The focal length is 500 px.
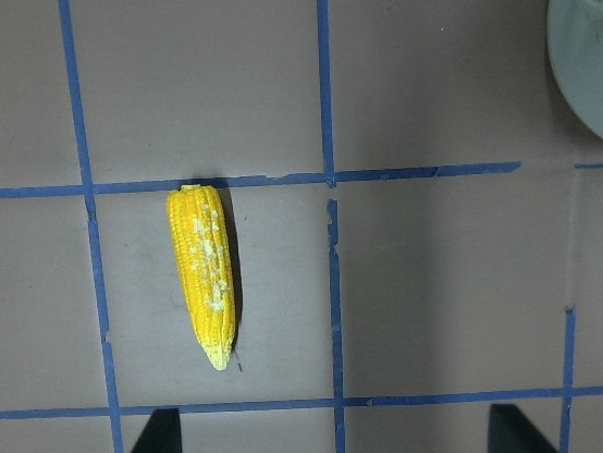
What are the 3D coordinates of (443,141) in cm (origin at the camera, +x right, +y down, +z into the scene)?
(13.7, -8.3, 49.1)

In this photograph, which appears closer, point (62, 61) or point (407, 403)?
point (62, 61)

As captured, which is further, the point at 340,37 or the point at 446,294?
the point at 446,294

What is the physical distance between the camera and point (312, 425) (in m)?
0.54

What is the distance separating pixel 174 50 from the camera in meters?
0.48

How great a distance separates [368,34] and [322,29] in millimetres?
43

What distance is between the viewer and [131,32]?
0.47m

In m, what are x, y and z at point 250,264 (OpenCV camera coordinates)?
(-0.052, 0.038, 0.513)

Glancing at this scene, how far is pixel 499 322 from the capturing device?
0.52 m

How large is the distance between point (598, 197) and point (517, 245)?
0.09 m

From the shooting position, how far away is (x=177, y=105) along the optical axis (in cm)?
48.6

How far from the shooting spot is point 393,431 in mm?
545

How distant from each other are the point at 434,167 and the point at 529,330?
7.83 inches

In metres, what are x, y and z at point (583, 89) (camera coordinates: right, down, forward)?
(0.249, -0.120, 0.448)

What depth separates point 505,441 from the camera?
0.13 m

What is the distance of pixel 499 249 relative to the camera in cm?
50.9

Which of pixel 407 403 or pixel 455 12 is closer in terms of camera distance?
pixel 455 12

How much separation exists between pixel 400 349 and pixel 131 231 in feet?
0.99

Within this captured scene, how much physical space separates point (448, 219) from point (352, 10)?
0.723ft

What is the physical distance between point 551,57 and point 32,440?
657mm

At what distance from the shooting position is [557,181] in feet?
1.63
